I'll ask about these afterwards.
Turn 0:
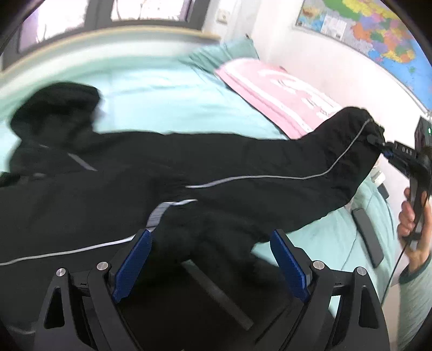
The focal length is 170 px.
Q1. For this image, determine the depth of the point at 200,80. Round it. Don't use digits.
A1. Fifty-eight centimetres.

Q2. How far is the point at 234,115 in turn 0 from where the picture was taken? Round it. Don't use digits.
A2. Forty-five centimetres.

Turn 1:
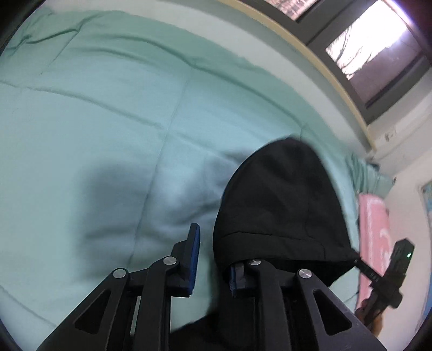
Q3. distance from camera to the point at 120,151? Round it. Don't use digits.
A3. Eighteen centimetres.

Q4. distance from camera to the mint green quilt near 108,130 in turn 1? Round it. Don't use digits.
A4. Eighteen centimetres.

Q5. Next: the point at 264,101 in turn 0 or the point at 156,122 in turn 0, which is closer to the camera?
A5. The point at 156,122 in turn 0.

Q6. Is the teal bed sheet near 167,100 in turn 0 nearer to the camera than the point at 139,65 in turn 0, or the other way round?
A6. The teal bed sheet near 167,100 in turn 0.

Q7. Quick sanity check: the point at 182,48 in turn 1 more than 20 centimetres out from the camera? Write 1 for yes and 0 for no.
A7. 1

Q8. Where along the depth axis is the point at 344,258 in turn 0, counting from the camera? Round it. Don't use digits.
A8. Twenty centimetres.

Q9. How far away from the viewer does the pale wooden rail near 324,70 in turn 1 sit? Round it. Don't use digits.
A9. Thirty-eight centimetres.

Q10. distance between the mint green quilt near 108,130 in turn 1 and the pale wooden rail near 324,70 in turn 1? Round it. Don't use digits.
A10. Sixty-four centimetres.

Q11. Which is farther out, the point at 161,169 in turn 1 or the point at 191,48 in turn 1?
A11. The point at 191,48 in turn 1.

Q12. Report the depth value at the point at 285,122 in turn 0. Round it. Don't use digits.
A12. Forty-four centimetres.

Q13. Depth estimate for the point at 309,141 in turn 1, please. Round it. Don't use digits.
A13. Forty-five centimetres.

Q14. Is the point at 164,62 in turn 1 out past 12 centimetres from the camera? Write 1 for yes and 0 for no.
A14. 1

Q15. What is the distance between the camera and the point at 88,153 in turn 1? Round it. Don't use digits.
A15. Sixteen centimetres.

